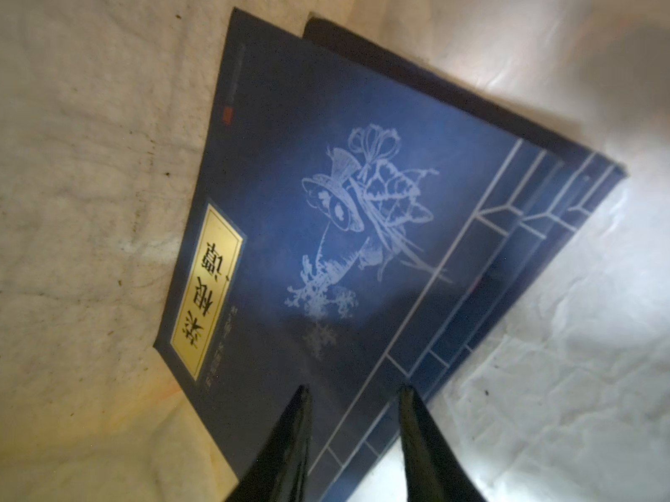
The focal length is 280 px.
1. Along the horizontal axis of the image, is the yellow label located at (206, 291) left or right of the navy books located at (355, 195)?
left
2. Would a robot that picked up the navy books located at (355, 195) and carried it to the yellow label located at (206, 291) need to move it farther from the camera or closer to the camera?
farther
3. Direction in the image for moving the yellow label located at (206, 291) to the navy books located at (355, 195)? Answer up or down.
up
